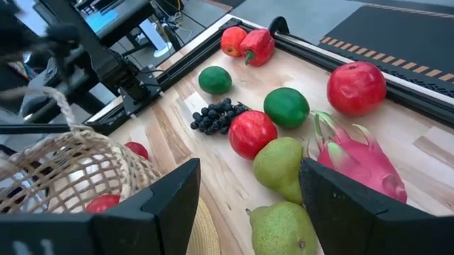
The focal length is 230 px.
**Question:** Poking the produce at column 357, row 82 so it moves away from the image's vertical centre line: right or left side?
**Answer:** left

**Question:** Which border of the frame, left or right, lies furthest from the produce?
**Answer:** left

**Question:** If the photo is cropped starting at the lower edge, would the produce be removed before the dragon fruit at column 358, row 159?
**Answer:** no

